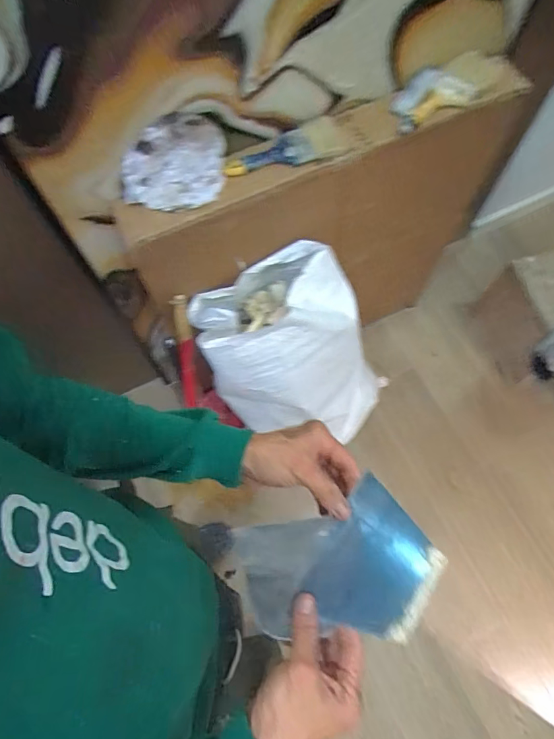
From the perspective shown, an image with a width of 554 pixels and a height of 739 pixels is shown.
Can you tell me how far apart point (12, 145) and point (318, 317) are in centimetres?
55.1

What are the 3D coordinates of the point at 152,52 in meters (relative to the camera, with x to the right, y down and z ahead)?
(-0.181, -0.459, 0.648)

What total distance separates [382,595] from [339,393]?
0.69 metres

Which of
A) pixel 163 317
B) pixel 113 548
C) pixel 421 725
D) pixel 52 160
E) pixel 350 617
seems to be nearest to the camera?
pixel 350 617

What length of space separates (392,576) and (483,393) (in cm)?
125.3

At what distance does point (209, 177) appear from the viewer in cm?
76.8

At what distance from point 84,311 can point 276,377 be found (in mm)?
448

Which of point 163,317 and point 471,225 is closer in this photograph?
point 163,317

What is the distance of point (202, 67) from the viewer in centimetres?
65.0

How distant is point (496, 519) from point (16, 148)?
4.871ft

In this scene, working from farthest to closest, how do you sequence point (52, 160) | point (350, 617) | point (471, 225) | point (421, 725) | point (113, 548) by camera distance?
1. point (471, 225)
2. point (421, 725)
3. point (52, 160)
4. point (113, 548)
5. point (350, 617)

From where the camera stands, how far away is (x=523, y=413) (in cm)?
145.8

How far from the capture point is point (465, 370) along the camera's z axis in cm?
150.6

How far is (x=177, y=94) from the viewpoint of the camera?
2.295 feet

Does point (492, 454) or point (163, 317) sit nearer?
point (163, 317)

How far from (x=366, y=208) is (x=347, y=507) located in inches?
28.14

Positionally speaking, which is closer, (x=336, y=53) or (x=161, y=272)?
(x=336, y=53)

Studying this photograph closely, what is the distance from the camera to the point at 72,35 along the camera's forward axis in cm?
56.1

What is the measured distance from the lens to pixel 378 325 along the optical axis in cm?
150.9

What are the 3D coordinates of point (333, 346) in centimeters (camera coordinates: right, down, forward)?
(12.0, -5.0, 95.3)

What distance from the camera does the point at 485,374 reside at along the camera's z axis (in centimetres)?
149.2

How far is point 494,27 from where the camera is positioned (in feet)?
2.62

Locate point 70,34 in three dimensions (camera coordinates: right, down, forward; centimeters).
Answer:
(-25.8, -41.8, 56.0)
